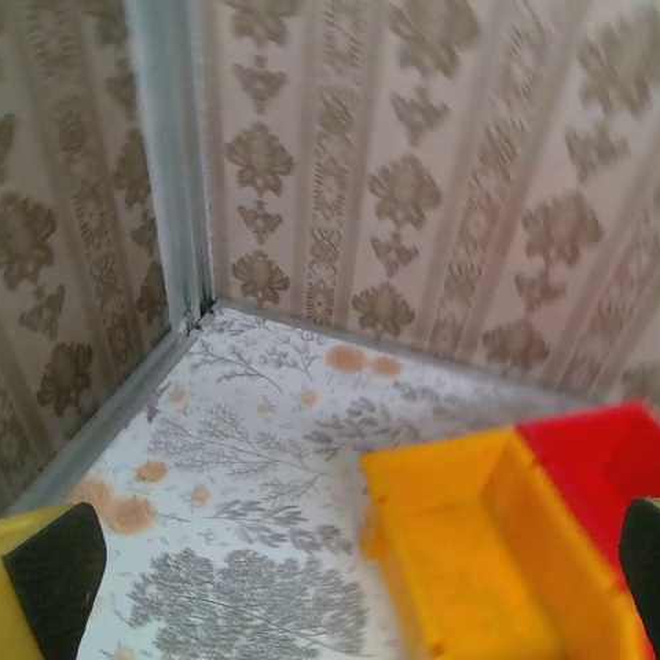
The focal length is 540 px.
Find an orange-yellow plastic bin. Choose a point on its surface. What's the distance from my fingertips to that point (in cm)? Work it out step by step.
Where the fingertips would meet: at (360, 526), depth ≈ 9.4 cm
Orange-yellow plastic bin: at (497, 576), depth ≈ 38.3 cm
Forward = object depth - fingertip depth = 38.3 - 9.4 = 28.9 cm
Right of the fingertips ≈ 10.4 cm
Down from the fingertips ≈ 14.2 cm
Distance = √(forward² + right² + down²) = √(28.9² + 10.4² + 14.2²) = 33.8 cm
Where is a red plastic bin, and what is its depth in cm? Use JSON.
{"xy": [609, 457], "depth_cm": 45.3}
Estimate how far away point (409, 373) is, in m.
0.533
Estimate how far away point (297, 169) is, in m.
0.501
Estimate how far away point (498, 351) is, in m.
0.554
